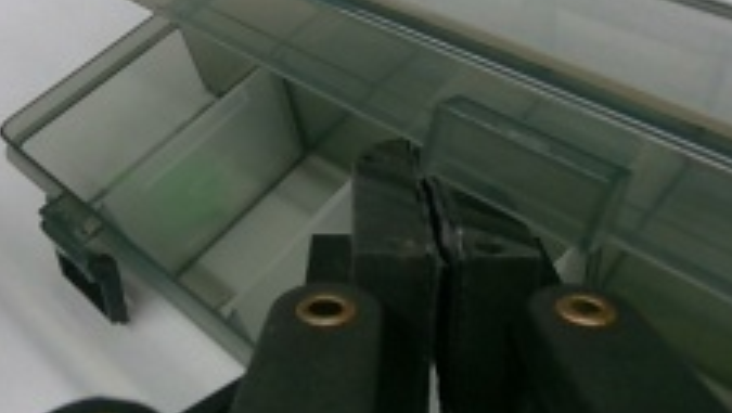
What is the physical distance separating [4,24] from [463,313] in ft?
0.964

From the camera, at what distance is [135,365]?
0.190 meters

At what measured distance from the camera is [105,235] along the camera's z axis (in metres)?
0.170

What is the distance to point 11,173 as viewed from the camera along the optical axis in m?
0.242

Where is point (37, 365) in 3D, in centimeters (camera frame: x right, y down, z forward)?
(-8.9, 4.3, 19.4)

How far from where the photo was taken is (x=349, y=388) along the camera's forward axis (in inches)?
2.35

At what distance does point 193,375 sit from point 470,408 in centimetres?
12.2

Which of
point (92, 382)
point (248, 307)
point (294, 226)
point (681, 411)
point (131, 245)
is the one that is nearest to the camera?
point (681, 411)

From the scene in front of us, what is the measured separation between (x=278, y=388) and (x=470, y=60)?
0.131 ft

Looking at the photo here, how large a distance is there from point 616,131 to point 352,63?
0.033m

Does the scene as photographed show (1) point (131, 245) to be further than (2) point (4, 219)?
No

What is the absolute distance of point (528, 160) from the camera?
0.248ft

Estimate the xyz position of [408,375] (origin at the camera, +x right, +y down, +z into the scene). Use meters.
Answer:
(0.005, 0.018, 0.078)

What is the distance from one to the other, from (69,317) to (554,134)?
0.170m

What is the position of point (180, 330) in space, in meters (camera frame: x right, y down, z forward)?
(-0.050, 0.033, 0.195)

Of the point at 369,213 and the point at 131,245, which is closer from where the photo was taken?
the point at 369,213

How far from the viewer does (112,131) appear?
0.217 meters

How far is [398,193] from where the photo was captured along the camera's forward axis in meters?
0.090

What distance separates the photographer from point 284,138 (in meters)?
0.212

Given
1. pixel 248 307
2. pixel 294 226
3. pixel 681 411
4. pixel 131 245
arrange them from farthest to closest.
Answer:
1. pixel 294 226
2. pixel 131 245
3. pixel 248 307
4. pixel 681 411

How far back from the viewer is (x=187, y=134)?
0.184 meters

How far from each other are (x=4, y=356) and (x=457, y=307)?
0.543 ft

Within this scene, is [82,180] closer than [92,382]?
No
